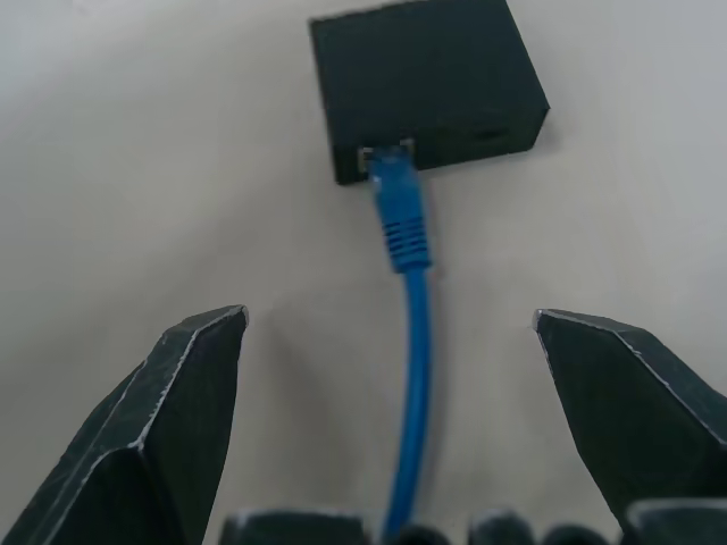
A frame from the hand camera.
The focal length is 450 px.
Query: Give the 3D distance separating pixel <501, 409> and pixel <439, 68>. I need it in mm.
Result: 86mm.
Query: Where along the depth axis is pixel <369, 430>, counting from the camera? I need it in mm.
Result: 100mm.
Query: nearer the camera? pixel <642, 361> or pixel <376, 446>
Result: Pixel <642, 361>.
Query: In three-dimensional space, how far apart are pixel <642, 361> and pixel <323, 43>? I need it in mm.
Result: 106mm.
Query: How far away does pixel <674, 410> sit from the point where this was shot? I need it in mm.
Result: 61mm.
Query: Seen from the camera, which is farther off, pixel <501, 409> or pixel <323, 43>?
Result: Pixel <323, 43>.
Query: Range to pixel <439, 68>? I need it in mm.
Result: 116mm.
